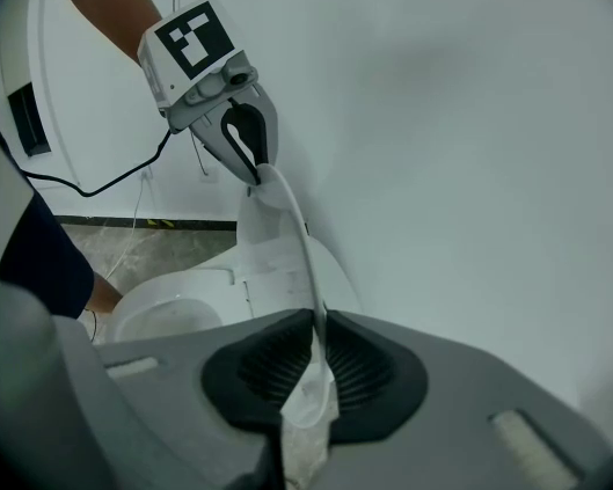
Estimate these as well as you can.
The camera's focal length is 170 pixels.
I want to know how far point (271, 81) is from the camera.

From the lens, point (271, 81) is about 0.473 meters away.

Point (170, 238) is how far from the camera?

The depth at point (170, 238) is 0.913 meters.

What's the distance from my viewpoint to point (400, 101)?

The distance between the lens and point (400, 101) is 0.376 meters.

Of point (467, 133) and point (374, 289), which lies nearer to the camera?

Of point (467, 133) and point (374, 289), the shallower in depth is point (467, 133).

Please report the distance between the lens and point (472, 315).

The range from the camera to point (472, 315) is 0.255 meters.

Give an estimate of the distance between point (374, 289) and point (170, 238).

Point (170, 238) lies at a distance from point (374, 289) of about 1.102 meters.

Would point (345, 116) be more than 0.48 meters from the camera in this shot?

Yes.

